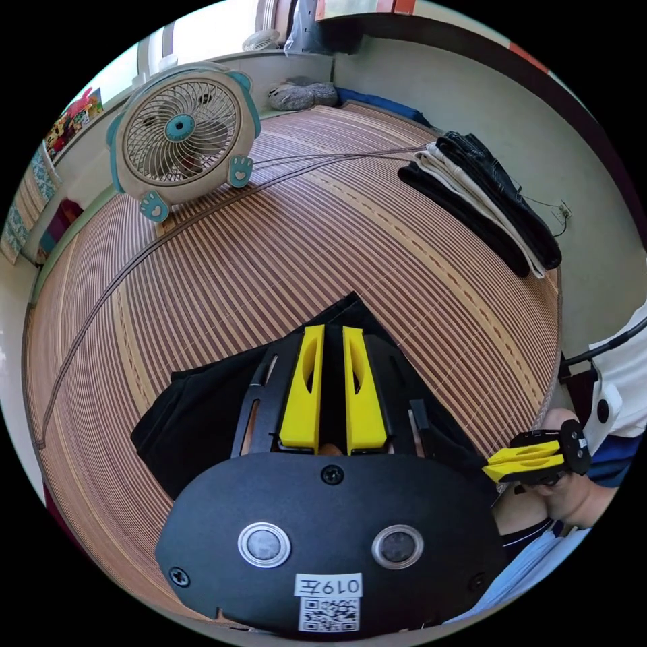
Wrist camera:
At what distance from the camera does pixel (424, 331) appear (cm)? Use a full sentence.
Pixel (424, 331) lies at roughly 27.1 centimeters from the camera.
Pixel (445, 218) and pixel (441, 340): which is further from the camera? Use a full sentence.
Out of pixel (445, 218) and pixel (441, 340), the one further from the camera is pixel (445, 218).
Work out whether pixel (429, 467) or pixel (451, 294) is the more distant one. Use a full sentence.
From the camera's viewpoint, the farther of pixel (429, 467) and pixel (451, 294) is pixel (451, 294).
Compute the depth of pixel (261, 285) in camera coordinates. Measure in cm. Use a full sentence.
From where the picture was taken, pixel (261, 285) is about 27.3 centimeters away.
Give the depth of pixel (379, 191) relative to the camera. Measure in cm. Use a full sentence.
The z-distance from the camera to pixel (379, 191) is 37.9 centimeters.
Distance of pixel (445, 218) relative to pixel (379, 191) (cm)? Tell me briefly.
Straight-line distance, pixel (379, 191) to pixel (445, 218): 17.6 centimeters.
